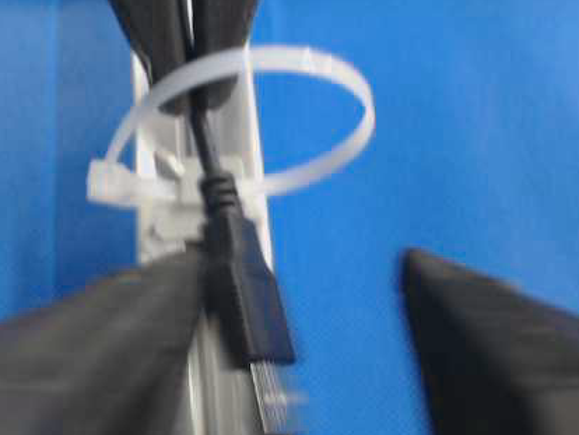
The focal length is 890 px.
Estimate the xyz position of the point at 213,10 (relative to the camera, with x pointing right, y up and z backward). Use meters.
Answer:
(-0.014, 0.037, -0.161)

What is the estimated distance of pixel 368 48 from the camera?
0.832ft

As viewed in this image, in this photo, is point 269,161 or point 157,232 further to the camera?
point 269,161

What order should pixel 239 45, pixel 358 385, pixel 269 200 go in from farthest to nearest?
1. pixel 269 200
2. pixel 358 385
3. pixel 239 45

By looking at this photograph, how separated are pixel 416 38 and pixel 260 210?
9.7 centimetres

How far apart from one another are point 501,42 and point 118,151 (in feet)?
0.402

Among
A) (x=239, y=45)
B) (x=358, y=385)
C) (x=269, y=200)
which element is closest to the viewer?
(x=239, y=45)

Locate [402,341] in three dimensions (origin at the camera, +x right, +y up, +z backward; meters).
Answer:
(0.026, -0.029, -0.208)

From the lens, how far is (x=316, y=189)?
0.749 ft

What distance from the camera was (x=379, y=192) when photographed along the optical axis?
22.9 centimetres

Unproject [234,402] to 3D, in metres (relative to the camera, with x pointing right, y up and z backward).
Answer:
(-0.011, -0.036, -0.173)

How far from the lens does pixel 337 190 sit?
228mm

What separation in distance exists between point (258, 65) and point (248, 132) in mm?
39

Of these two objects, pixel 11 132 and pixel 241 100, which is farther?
pixel 11 132

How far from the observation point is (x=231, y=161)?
19.3 centimetres

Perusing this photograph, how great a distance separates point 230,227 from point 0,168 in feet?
0.267

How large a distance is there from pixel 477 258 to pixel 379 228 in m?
0.025

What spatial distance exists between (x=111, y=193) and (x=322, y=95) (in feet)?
0.268

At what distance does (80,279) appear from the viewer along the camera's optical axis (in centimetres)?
21.1

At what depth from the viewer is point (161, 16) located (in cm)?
16.0

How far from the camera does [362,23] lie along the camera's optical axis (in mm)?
258

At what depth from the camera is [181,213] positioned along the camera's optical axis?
7.23 inches

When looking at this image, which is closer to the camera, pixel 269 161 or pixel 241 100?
pixel 241 100
